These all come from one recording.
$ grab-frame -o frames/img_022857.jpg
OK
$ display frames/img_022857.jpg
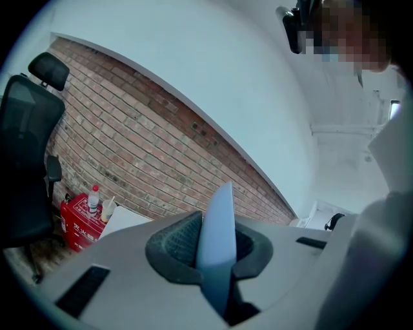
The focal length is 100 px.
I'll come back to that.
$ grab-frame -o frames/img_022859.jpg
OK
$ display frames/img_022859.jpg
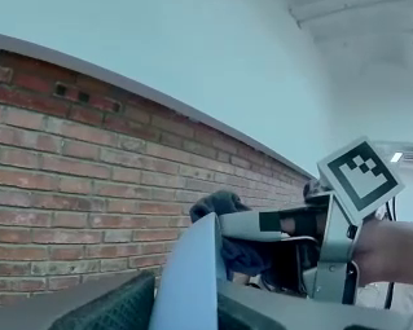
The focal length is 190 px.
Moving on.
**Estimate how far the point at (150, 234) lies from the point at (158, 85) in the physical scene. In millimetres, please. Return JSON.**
{"answer_mm": 590}

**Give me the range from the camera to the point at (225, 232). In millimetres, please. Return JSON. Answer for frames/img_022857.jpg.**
{"answer_mm": 76}

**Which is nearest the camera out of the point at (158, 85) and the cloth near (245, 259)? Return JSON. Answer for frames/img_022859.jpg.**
{"answer": "cloth near (245, 259)"}

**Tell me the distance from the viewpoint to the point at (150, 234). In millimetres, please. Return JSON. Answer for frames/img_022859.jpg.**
{"answer_mm": 768}

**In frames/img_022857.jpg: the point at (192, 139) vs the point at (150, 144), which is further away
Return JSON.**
{"answer": "point at (192, 139)"}

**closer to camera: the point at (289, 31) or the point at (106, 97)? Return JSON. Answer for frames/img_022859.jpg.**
{"answer": "point at (106, 97)"}

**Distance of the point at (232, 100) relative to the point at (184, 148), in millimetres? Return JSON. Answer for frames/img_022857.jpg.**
{"answer_mm": 457}

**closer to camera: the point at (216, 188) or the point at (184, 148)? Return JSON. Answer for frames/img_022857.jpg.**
{"answer": "point at (184, 148)"}

